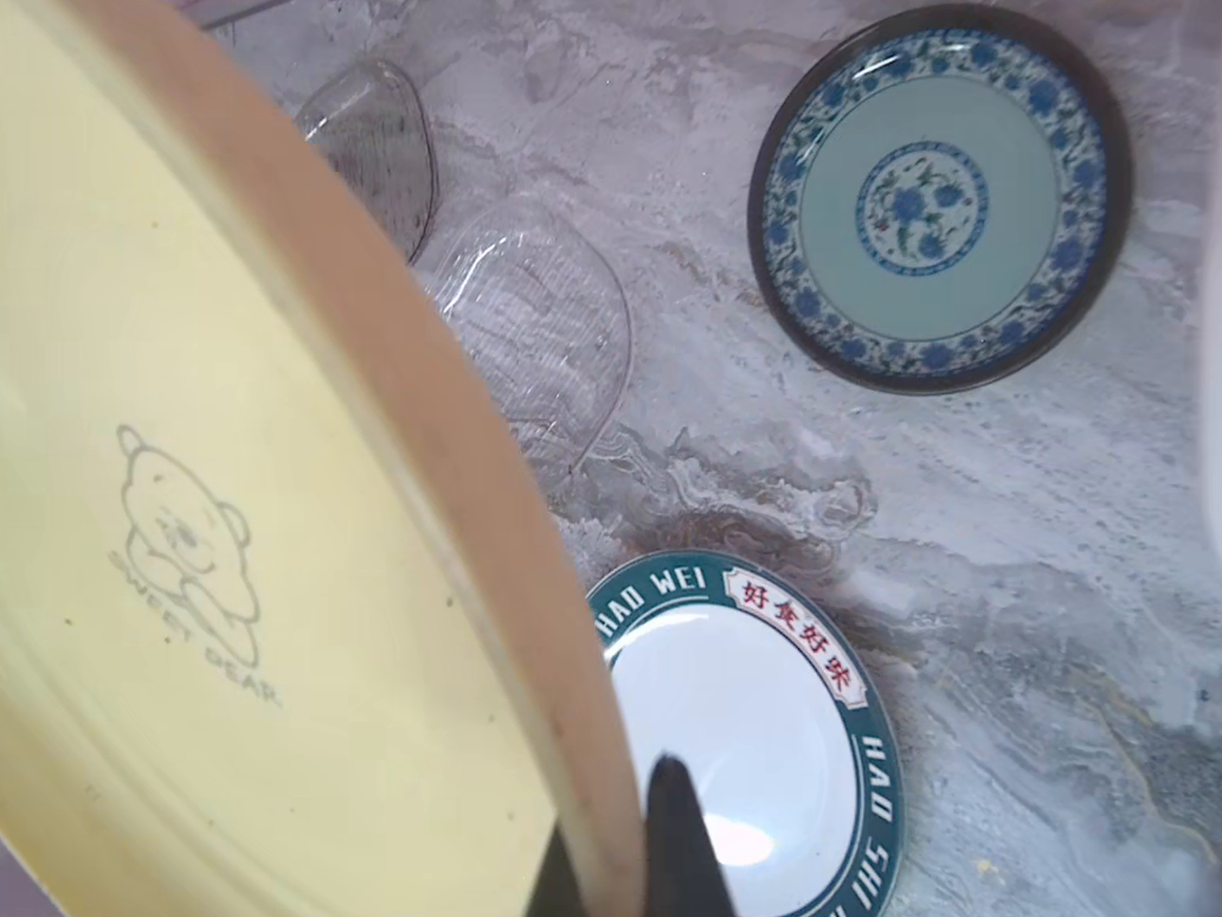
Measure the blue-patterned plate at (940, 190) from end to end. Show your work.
Real size ≈ 14.9 cm
Opposite edges: (811, 70), (1068, 327)
Size in the image = √((1068 − 811)² + (327 − 70)²) = 363 px
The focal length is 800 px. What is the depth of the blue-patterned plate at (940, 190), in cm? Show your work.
Depth = focal length × real size / size in the image = 800 × 14.9 / 363 = 32.8 cm
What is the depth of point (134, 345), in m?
0.116
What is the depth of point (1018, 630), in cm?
32.1
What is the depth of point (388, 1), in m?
0.536
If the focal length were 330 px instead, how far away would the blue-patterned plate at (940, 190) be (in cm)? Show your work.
Depth = focal length × real size / size in the image = 330 × 14.9 / 363 = 13.5 cm
